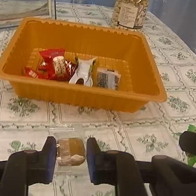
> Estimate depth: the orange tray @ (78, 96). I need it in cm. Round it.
35 centimetres
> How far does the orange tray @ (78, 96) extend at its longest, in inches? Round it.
11 inches
